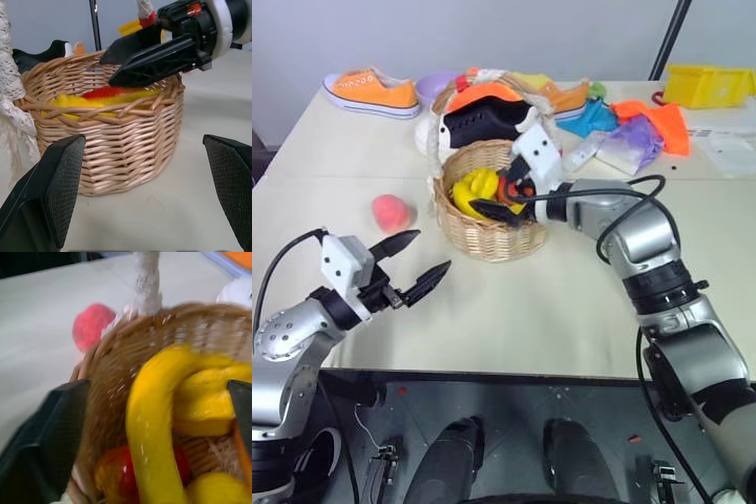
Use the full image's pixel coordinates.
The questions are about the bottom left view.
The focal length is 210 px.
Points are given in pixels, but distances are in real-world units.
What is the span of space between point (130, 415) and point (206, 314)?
0.372 feet

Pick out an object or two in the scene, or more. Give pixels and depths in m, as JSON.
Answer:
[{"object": "banana", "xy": [154, 430], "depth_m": 0.129}]

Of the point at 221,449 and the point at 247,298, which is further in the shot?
the point at 247,298

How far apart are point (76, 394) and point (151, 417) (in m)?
0.064

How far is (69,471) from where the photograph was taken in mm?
74

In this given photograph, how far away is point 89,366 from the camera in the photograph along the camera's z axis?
0.465 feet

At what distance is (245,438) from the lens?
3.27 inches

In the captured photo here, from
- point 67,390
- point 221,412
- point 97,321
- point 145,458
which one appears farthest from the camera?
point 97,321

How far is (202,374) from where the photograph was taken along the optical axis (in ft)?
0.589

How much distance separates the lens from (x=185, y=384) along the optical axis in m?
0.175

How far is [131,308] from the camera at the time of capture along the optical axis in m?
0.169

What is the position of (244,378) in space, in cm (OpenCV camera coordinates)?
(10.5, 0.1, 17.7)

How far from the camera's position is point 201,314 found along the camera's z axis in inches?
7.01

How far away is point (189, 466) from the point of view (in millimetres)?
177

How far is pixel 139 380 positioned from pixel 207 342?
0.292ft

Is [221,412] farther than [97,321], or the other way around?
[97,321]

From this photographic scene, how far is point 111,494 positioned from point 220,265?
513 millimetres

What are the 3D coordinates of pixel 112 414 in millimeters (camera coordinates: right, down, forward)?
(-11, 32, 183)
